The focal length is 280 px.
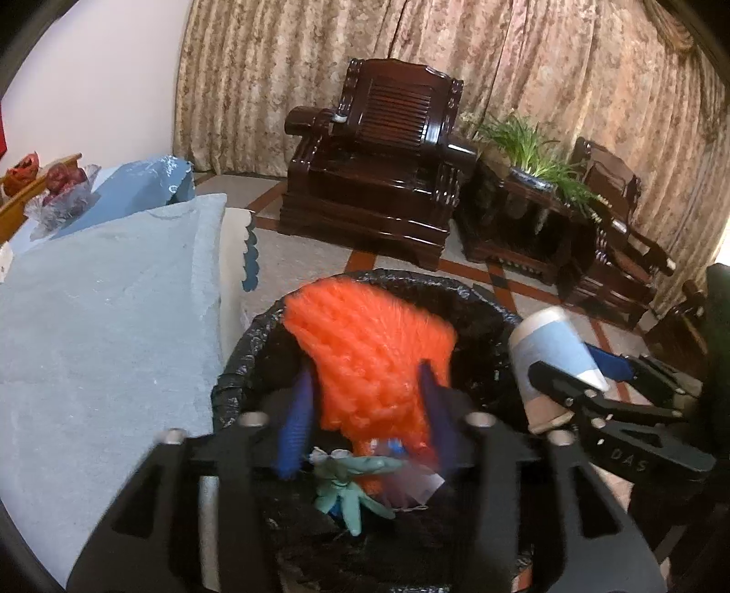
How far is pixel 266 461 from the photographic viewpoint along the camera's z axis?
6.3cm

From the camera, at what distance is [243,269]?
1.305ft

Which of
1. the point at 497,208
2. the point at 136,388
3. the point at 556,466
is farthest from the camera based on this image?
the point at 497,208

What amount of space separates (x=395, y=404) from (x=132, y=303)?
326 millimetres

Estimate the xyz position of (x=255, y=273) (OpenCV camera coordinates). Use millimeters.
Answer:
(-246, -57, 584)

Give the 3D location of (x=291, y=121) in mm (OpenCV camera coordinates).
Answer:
(-324, -763, 995)

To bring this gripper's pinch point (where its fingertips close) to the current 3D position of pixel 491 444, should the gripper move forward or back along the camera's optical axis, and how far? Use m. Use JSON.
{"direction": "back", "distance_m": 0.066}

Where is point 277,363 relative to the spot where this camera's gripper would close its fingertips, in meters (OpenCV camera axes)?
(-0.082, 0.024, 0.113)

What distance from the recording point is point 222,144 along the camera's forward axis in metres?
1.786

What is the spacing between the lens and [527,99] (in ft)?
4.092

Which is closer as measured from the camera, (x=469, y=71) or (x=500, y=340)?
(x=500, y=340)

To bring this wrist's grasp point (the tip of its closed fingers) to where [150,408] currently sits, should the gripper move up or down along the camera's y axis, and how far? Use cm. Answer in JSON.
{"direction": "down", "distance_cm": 5.9}

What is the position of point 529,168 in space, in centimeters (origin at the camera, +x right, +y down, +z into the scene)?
(86.1, -69.8, 119.9)

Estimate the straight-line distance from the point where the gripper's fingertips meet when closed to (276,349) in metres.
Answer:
0.137

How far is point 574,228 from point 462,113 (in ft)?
3.269

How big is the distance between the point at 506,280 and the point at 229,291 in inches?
56.02

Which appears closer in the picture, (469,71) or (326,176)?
(326,176)

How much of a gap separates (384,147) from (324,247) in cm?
74.4

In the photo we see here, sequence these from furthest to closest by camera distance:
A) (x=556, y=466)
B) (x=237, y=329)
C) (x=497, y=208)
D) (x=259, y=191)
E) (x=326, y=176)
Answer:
1. (x=259, y=191)
2. (x=497, y=208)
3. (x=326, y=176)
4. (x=237, y=329)
5. (x=556, y=466)

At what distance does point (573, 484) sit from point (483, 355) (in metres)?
0.289

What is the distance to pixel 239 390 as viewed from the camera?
18.6 centimetres

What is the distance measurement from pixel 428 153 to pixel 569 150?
107.4cm

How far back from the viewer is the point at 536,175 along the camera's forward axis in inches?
46.68

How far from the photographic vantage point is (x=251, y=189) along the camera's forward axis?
1742mm

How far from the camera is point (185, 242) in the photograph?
0.325 meters

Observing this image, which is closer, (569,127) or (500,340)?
(500,340)

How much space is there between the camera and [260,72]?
1429 mm
